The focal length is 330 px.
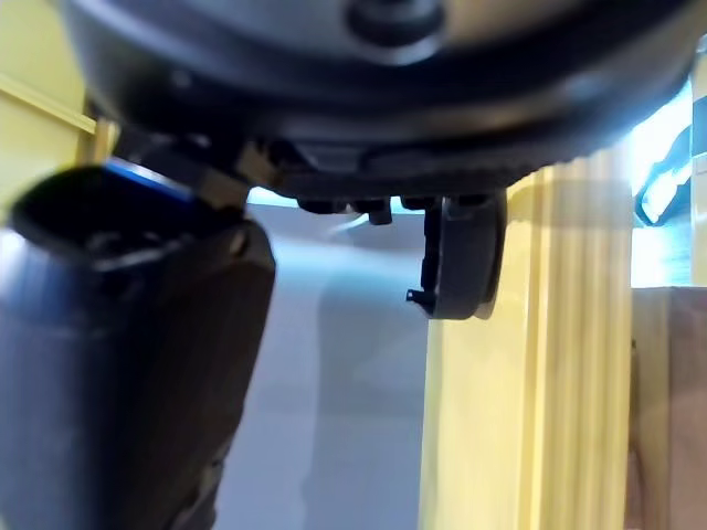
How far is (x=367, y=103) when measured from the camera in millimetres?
50

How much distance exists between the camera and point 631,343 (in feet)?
0.478

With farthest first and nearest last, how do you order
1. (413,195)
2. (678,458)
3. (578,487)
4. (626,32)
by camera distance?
1. (578,487)
2. (678,458)
3. (413,195)
4. (626,32)

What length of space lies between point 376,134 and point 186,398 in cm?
5.6

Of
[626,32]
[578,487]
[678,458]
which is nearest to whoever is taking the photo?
[626,32]

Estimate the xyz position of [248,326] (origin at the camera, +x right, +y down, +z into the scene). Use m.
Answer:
(-0.024, 0.012, 0.071)

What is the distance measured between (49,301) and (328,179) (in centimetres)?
5.1

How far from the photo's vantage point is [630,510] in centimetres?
13.3

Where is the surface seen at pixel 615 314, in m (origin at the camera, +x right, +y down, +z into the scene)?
(0.112, 0.018, 0.145)

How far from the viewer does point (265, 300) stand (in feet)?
0.251

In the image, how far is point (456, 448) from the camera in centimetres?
30.4

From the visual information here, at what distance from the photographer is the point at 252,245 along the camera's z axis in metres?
0.066

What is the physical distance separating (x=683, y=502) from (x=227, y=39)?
20.2cm

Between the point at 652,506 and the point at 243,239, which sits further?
the point at 652,506

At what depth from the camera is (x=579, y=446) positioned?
0.149 meters

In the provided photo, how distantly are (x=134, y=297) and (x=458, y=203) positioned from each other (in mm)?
186

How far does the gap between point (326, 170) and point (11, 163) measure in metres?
0.714

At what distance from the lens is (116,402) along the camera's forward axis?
50 millimetres

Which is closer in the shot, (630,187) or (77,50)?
(77,50)

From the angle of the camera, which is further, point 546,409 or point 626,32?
point 546,409

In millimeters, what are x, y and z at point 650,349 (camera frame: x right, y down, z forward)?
(115, 30, 130)

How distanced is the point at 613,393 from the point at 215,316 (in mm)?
163

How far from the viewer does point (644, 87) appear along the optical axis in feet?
0.167
